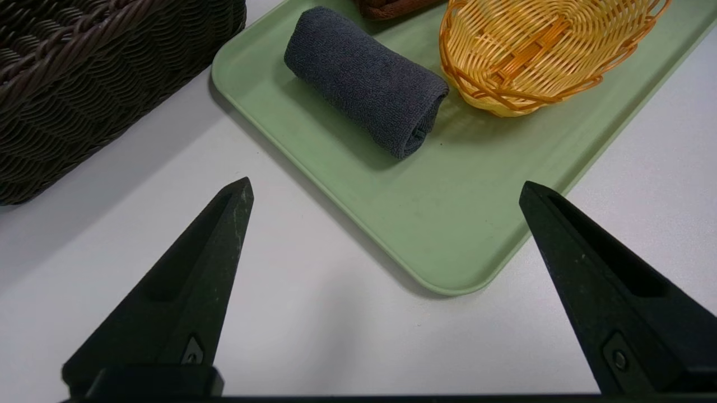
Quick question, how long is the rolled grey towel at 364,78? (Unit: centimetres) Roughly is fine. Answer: 12 cm
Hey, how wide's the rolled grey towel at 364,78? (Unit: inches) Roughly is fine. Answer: 2 in
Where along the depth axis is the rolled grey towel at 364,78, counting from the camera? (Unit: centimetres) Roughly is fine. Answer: 23 cm
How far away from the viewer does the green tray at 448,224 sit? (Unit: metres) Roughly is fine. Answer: 0.24 m
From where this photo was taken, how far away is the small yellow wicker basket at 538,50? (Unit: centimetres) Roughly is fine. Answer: 27 cm
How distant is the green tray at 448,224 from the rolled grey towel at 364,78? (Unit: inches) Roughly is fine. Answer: 4 in
